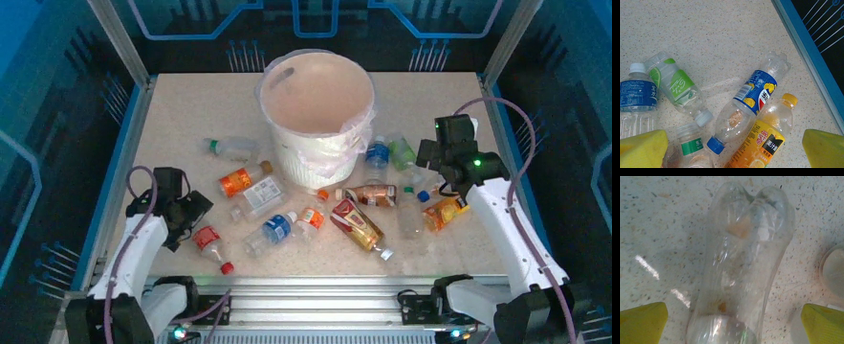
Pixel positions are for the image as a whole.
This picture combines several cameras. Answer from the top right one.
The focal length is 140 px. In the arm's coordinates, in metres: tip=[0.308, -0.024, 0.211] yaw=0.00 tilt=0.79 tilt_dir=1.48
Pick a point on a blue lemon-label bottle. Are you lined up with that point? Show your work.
Blue lemon-label bottle: pixel (756, 94)
Where the gripper would land if it went straight down: (726, 133)
Offset right in the picture ≈ 0.054 m
Offset up in the picture ≈ 0.066 m
Picture right, in the arm's axes = (cos(yaw), sin(yaw)) = (cos(0.00), sin(0.00)) = (1.000, 0.000)
Picture up, in the arm's axes = (-sin(yaw), cos(yaw)) = (0.000, 1.000)
Move = offset right × picture right + offset up × picture up = 0.054 × (1.000, 0.000) + 0.066 × (0.000, 1.000) = (0.054, 0.066) m
Goal = tip + move = (0.308, -0.024) + (0.054, 0.066) = (0.362, 0.042) m
Distance to move = √(0.054² + 0.066²) = 0.085 m
Lined up (within 0.02 m)? 0.085 ≥ 0.02, so no
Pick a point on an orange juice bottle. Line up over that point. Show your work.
Orange juice bottle: pixel (767, 139)
Where the gripper would land if it went straight down: (726, 133)
Offset right in the picture ≈ 0.068 m
Offset up in the picture ≈ -0.011 m
Picture right, in the arm's axes = (cos(yaw), sin(yaw)) = (cos(0.00), sin(0.00)) = (1.000, 0.000)
Picture up, in the arm's axes = (-sin(yaw), cos(yaw)) = (0.000, 1.000)
Move = offset right × picture right + offset up × picture up = 0.068 × (1.000, 0.000) + (-0.011) × (0.000, 1.000) = (0.068, -0.011) m
Goal = tip + move = (0.308, -0.024) + (0.068, -0.011) = (0.376, -0.035) m
Distance to move = √(0.068² + (-0.011)²) = 0.069 m
Lined up to begin with (within 0.02 m)? 0.069 ≥ 0.02, so no
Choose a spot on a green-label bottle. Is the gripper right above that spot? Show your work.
Green-label bottle: pixel (677, 86)
Where the gripper would land if it went straight down: (726, 133)
Offset right in the picture ≈ -0.088 m
Offset up in the picture ≈ 0.079 m
Picture right, in the arm's axes = (cos(yaw), sin(yaw)) = (cos(0.00), sin(0.00)) = (1.000, 0.000)
Picture up, in the arm's axes = (-sin(yaw), cos(yaw)) = (0.000, 1.000)
Move = offset right × picture right + offset up × picture up = -0.088 × (1.000, 0.000) + 0.079 × (0.000, 1.000) = (-0.088, 0.079) m
Goal = tip + move = (0.308, -0.024) + (-0.088, 0.079) = (0.220, 0.055) m
Distance to move = √((-0.088)² + 0.079²) = 0.118 m
Lined up (within 0.02 m)? 0.118 ≥ 0.02, so no
